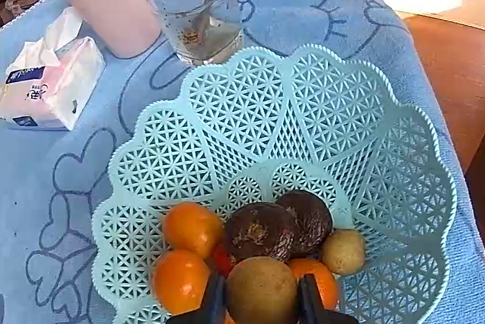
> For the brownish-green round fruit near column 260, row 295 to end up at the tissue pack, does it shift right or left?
left
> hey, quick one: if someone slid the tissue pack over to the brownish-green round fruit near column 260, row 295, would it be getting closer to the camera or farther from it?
closer
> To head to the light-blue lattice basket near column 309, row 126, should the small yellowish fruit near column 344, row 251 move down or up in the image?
up
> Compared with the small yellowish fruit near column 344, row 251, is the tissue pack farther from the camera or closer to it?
farther
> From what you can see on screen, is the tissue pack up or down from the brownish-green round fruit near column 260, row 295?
up
